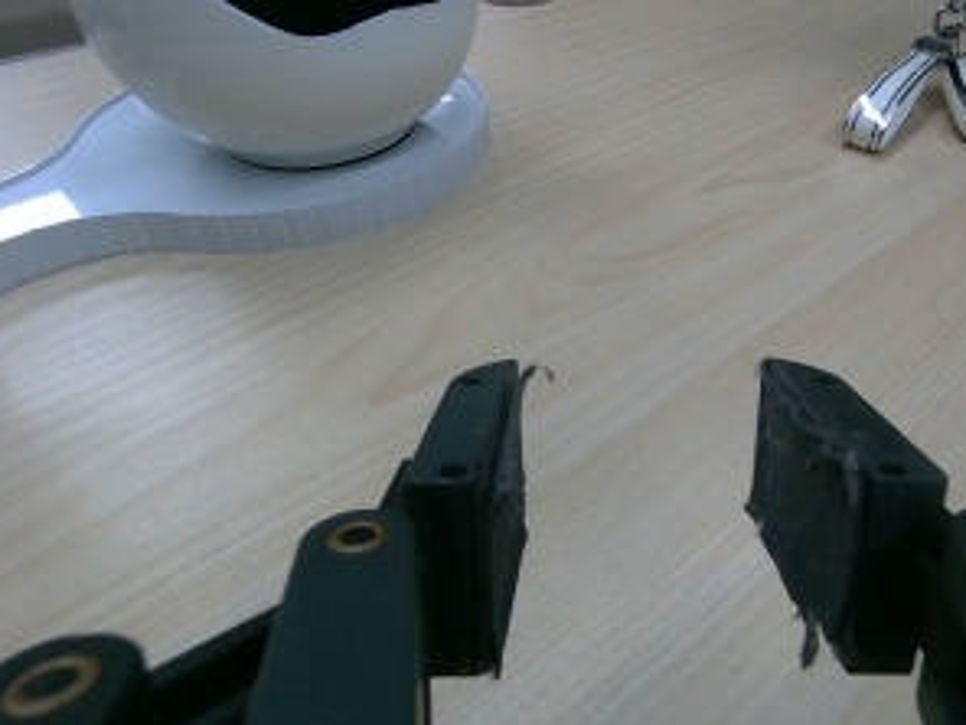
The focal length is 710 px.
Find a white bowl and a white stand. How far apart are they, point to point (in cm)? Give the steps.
White bowl: at (298, 99), depth ≈ 23.0 cm
White stand: at (135, 194), depth ≈ 25.2 cm
Offset across the image ≈ 7.2 cm
Depth offset = 25.2 − 23.0 = 2.2 cm
Straight-line distance = √(offset across the image² + depth offset²) = √(7.2² + 2.2²) = 7.5 cm
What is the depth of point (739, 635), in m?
0.149
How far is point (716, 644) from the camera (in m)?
0.147
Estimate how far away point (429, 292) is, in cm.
23.4
